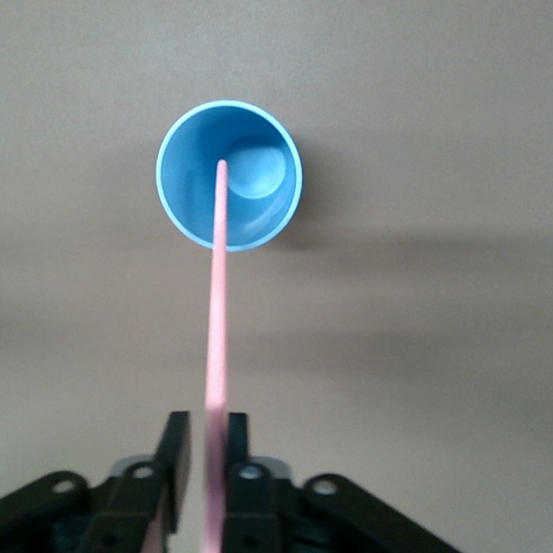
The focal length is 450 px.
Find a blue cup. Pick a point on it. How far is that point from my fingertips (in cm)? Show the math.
Where the fingertips would meet: at (211, 440), depth ~ 16.4 cm
Blue cup: at (233, 131), depth ~ 28.8 cm
Ahead = object depth - fingertip depth = 28.8 - 16.4 = 12.4 cm
Right of the fingertips ~ 0.6 cm
Down from the fingertips ~ -15.4 cm
Total distance = sqrt(ahead**2 + right**2 + down**2) = sqrt(12.4**2 + 0.6**2 + (-15.4)**2) = 19.8 cm
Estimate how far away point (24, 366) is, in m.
0.42
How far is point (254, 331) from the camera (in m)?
0.37
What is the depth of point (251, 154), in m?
0.31
